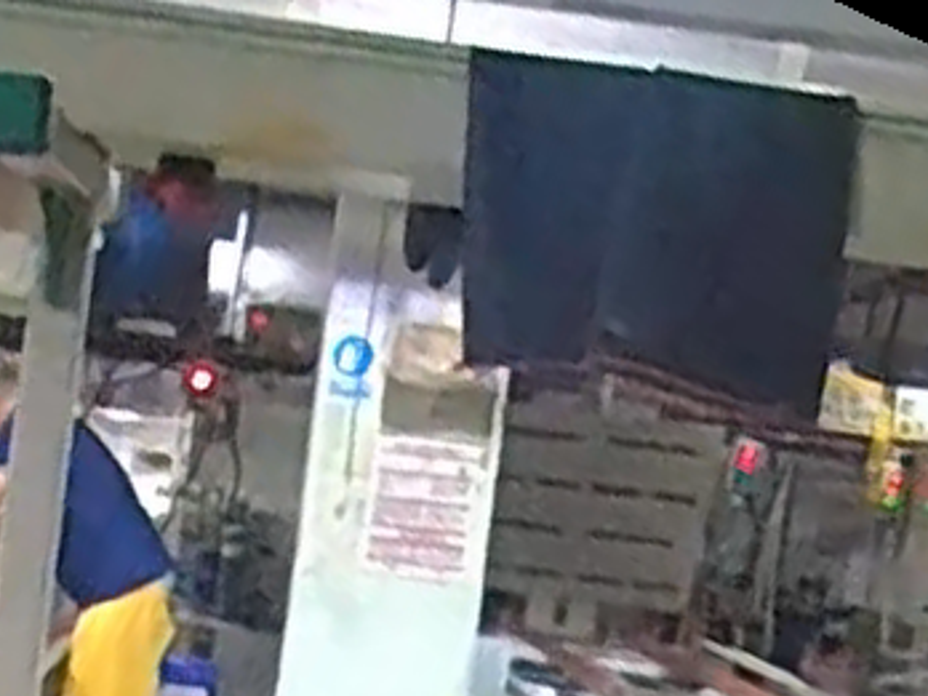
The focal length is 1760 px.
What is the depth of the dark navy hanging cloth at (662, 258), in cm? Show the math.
Edges: (463, 206), (845, 264)
Actual size ~ 28.3 cm
Apparent size = sqrt((845 - 463)**2 + (264 - 206)**2) = 386 px
Distance from the camera = focal length * actual size / apparent size = 1760 * 28.3 / 386 = 129.0 cm
